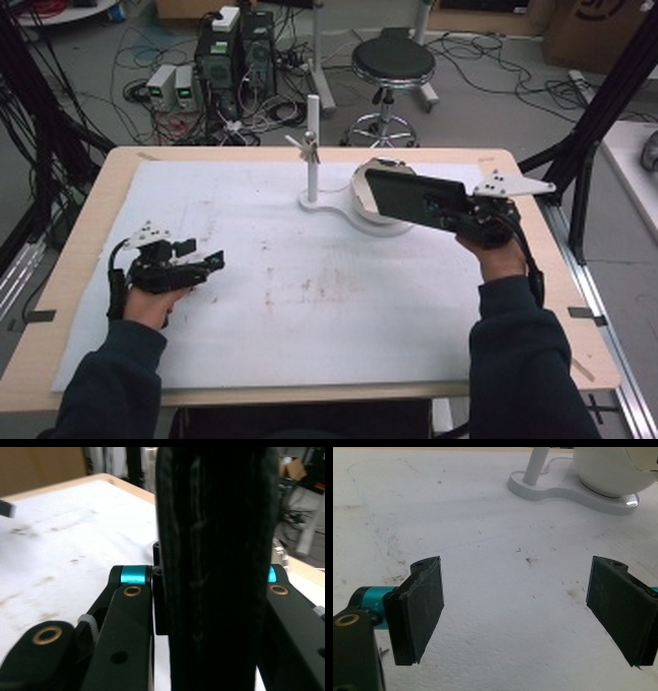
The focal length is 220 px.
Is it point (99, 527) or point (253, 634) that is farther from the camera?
point (99, 527)

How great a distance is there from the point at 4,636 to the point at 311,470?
110.62 inches

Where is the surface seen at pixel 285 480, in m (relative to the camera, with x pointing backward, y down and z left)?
(-1.530, -0.633, -0.881)

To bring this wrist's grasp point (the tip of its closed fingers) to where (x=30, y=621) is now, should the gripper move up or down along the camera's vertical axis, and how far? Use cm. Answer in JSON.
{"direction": "down", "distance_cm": 5.9}

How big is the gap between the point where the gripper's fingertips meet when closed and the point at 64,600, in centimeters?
26.0

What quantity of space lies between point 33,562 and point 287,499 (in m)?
1.676

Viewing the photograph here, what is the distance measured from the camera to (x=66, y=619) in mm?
294

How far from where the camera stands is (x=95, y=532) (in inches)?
17.86

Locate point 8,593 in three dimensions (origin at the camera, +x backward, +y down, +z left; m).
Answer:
(-0.330, 0.035, 0.222)

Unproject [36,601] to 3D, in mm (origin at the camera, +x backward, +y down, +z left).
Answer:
(-317, 46, 176)

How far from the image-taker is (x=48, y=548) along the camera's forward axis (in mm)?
412

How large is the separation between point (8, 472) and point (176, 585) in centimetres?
139.0

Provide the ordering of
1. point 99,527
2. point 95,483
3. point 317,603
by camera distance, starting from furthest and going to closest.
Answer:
point 95,483, point 99,527, point 317,603

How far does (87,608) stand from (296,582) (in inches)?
12.88

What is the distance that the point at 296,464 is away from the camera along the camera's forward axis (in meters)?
2.140

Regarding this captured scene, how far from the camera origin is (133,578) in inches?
3.82

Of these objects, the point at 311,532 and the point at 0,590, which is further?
the point at 311,532

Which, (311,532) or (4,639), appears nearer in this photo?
(4,639)

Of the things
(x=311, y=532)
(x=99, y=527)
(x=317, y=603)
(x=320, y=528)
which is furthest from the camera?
(x=320, y=528)

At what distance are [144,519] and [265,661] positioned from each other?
0.455m

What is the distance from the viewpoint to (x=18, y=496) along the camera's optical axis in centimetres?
58.0

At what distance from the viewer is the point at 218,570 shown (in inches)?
2.39

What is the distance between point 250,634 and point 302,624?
15mm

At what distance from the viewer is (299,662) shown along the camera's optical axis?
51 millimetres

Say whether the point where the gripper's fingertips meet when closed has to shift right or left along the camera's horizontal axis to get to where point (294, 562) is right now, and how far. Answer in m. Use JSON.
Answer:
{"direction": "right", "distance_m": 0.239}

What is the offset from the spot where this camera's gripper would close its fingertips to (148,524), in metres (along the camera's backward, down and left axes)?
(-0.366, -0.104, 0.044)

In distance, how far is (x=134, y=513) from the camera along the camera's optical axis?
20.41 inches
